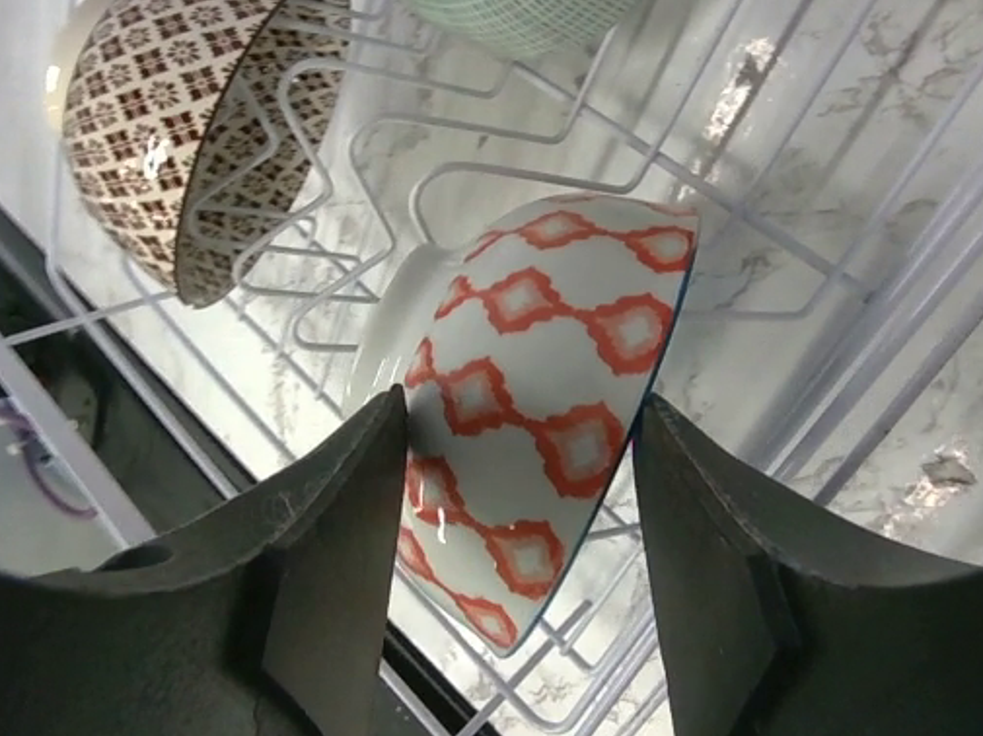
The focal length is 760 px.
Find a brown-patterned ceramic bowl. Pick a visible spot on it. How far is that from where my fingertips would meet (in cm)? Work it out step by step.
Where the fingertips would meet: at (520, 412), depth ≈ 14.9 cm
Brown-patterned ceramic bowl: at (189, 158), depth ≈ 19.3 cm
Forward = object depth - fingertip depth = 19.3 - 14.9 = 4.4 cm
Right of the fingertips ≈ -8.5 cm
Down from the fingertips ≈ -5.8 cm
Total distance = √(forward² + right² + down²) = √(4.4² + (-8.5)² + (-5.8)²) = 11.2 cm
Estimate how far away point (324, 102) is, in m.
0.296
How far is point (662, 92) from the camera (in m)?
0.240
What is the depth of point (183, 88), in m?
0.194
